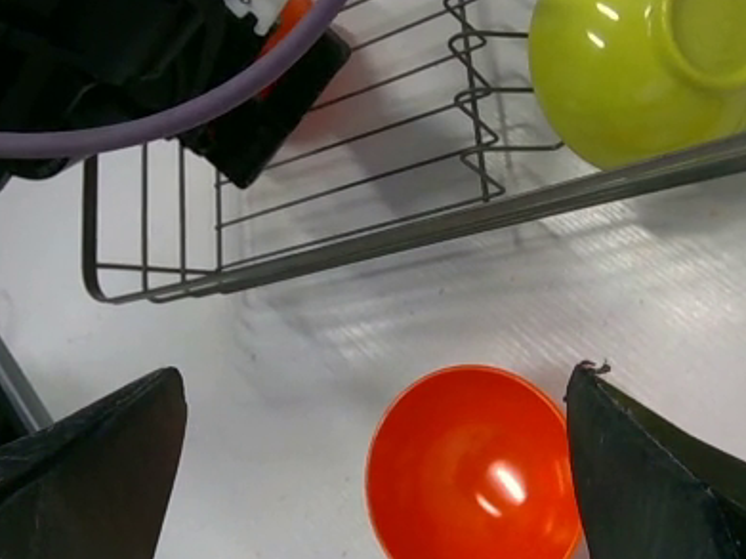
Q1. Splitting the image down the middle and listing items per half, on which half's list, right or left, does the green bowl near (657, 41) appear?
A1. right

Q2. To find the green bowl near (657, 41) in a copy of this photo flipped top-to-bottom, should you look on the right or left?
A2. right

